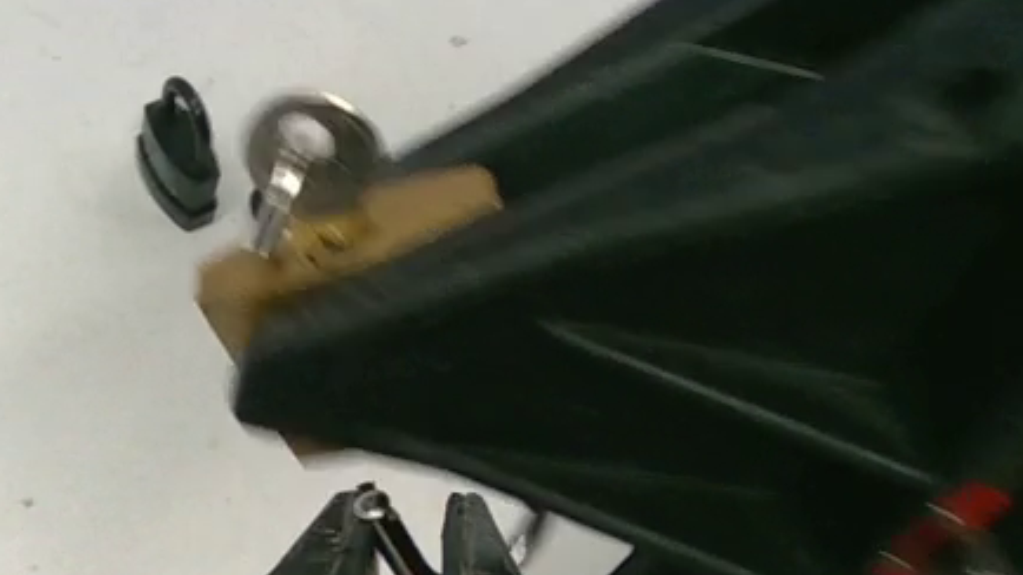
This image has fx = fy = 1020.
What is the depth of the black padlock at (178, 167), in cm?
53.4
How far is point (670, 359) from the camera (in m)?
0.111
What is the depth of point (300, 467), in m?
0.538
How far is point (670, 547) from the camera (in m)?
0.124
